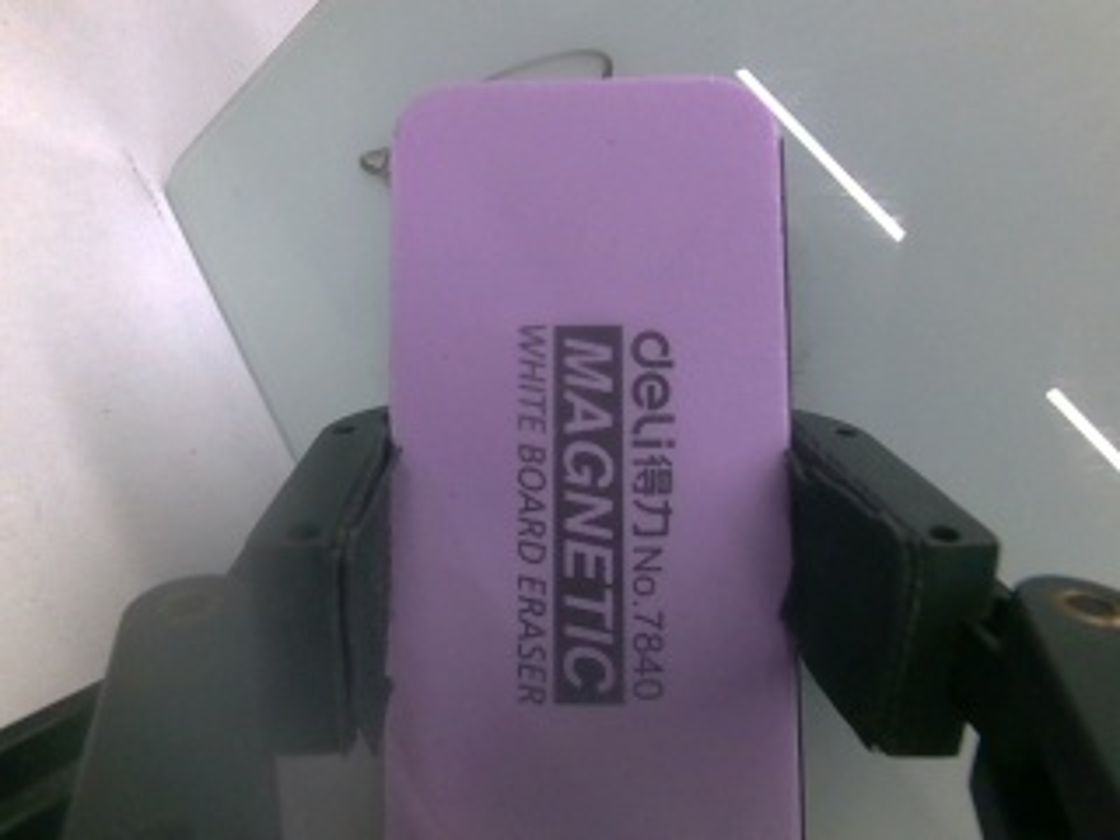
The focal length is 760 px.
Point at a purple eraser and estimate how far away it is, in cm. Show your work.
Location: (593, 663)
Opposite edges: (400, 460), (782, 460)
Span in pixels = 782 − 400 = 382 px
Real span ≈ 4.0 cm
Distance from the camera = focal length × real span ÷ span in pixels = 760 × 4.0 ÷ 382 = 8.0 cm
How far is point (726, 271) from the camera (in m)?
0.081
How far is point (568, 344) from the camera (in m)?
0.081
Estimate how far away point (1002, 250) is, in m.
0.105
